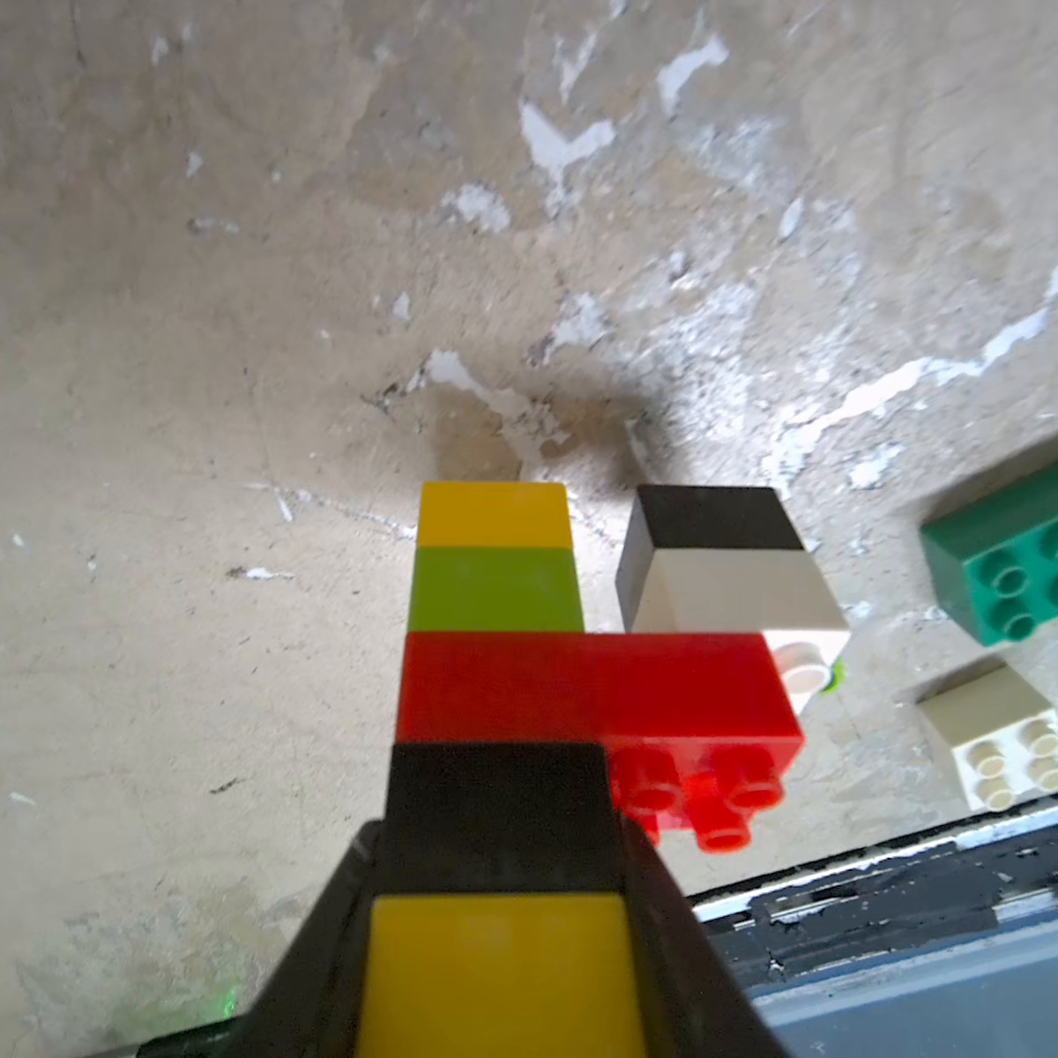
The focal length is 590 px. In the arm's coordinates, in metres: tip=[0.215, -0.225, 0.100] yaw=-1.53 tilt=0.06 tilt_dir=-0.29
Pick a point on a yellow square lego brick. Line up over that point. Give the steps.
Yellow square lego brick: pixel (497, 975)
Where the gripper would land: (500, 567)
Gap right in the picture ≈ -0.002 m
Gap up in the picture ≈ 0.012 m (measured in the arm's xy plane; from this camera angle, the point appears below the landing spot)
Picture right, in the arm's axes = (cos(yaw), sin(yaw)) = (cos(-1.53), sin(-1.53)) = (0.041, -0.999)
Picture up, in the arm's axes = (-sin(yaw), cos(yaw)) = (0.999, 0.041)
Move = gap right × picture right + gap up × picture up = -0.002 × (0.041, -0.999) + 0.012 × (0.999, 0.041) = (0.012, 0.002) m
Target = tip + move = (0.215, -0.225) + (0.012, 0.002) = (0.227, -0.223) m
Distance to move = √(0.012² + 0.002²) = 0.012 m
Lined up to begin with (within 0.02 m)? 0.012 < 0.02, so yes
